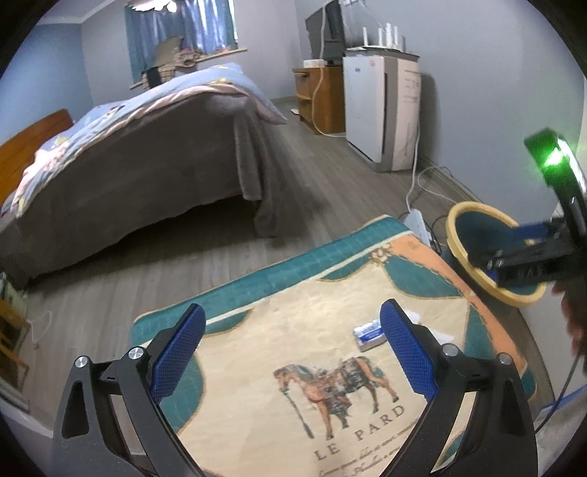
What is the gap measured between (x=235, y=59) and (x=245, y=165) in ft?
8.720

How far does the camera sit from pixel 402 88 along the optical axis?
718mm

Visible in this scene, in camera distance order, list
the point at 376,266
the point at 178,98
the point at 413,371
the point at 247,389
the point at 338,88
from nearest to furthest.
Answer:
the point at 413,371 < the point at 247,389 < the point at 376,266 < the point at 178,98 < the point at 338,88

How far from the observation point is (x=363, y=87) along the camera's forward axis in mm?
827

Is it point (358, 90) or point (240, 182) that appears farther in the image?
point (358, 90)

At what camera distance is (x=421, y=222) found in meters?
0.625

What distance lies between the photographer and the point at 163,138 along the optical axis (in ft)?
1.728

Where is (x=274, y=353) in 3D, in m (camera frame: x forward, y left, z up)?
(0.258, 0.024, -0.139)

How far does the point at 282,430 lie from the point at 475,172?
1010 mm

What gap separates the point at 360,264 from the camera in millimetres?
332

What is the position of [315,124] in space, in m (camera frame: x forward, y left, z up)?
(1.420, -0.147, 0.820)

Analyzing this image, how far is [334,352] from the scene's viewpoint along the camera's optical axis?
0.252 meters

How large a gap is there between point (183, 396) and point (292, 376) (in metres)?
0.147

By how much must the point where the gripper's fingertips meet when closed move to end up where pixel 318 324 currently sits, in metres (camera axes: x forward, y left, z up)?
(0.150, -0.032, -0.073)

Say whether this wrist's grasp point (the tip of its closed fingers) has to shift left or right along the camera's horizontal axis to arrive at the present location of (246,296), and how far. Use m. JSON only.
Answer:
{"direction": "left", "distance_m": 0.068}

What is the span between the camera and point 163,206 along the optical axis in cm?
64.6

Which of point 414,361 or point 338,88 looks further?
point 338,88

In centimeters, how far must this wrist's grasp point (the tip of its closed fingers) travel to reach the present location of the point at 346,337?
17.2

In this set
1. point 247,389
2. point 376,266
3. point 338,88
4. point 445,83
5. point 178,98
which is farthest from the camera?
point 338,88

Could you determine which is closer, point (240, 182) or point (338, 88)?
point (240, 182)

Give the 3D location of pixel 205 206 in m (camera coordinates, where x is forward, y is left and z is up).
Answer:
(0.929, 0.389, 0.157)

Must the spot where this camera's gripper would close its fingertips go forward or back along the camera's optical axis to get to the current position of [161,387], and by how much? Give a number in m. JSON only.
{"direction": "back", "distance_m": 0.072}

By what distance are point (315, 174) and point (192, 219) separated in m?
0.588

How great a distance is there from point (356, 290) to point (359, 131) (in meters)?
1.002

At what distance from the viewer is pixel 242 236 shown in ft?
2.509

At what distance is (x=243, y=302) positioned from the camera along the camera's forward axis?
0.998 feet

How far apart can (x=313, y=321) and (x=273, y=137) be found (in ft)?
4.949
